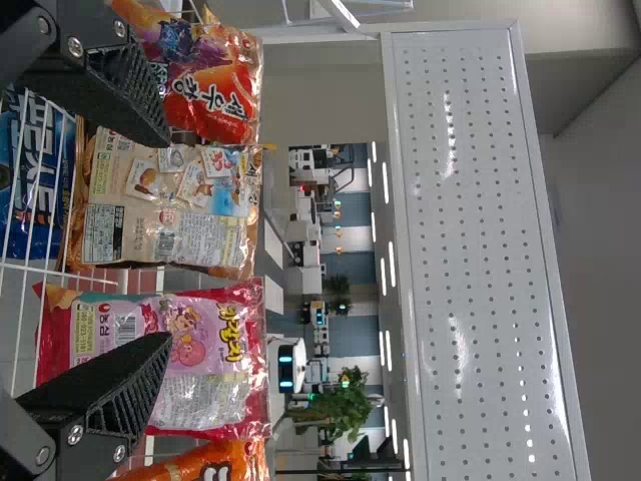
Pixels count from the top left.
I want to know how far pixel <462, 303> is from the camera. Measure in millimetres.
It's about 463 millimetres away.
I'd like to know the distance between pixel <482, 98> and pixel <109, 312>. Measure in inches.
19.6 inches or so.
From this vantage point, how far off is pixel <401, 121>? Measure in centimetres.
Estimated at 50.7 centimetres.
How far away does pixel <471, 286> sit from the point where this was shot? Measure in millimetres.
Looks like 466 millimetres.
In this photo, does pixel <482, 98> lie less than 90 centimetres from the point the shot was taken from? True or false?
True
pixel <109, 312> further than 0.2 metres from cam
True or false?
True
